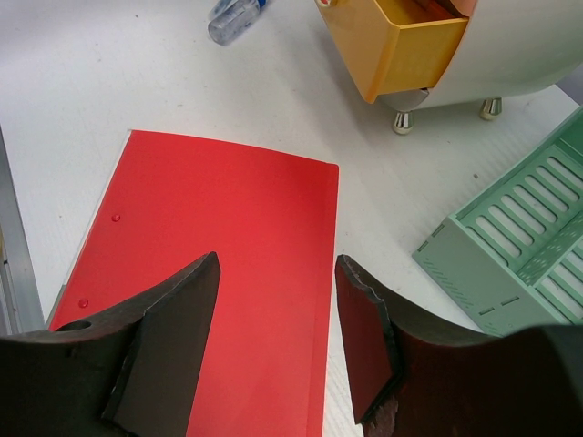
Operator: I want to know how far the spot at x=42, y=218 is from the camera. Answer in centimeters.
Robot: 36.9 cm, roughly.
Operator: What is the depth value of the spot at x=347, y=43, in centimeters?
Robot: About 34.6 cm from the camera.
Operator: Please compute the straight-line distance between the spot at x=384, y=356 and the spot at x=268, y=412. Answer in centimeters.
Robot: Straight line: 25.6 cm.
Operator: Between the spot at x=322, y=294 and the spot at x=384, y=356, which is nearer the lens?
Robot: I'd say the spot at x=384, y=356.
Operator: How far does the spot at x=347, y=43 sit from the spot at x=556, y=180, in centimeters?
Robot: About 30.1 cm.
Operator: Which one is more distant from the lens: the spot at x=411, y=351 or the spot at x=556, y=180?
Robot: It's the spot at x=556, y=180.
